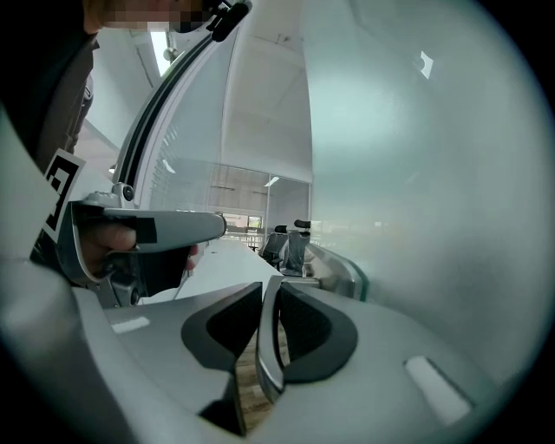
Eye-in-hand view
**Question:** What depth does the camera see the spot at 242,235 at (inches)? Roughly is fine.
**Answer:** approx. 124 inches

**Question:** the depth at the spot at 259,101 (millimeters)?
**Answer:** approx. 2287 millimeters

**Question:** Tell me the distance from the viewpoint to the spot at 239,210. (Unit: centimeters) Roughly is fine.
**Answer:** approx. 313 centimeters

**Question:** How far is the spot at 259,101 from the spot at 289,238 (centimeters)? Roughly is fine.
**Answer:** approx. 295 centimeters

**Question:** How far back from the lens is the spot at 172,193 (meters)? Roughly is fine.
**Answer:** approx. 0.54 meters

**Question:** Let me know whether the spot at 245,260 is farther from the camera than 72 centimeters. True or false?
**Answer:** true

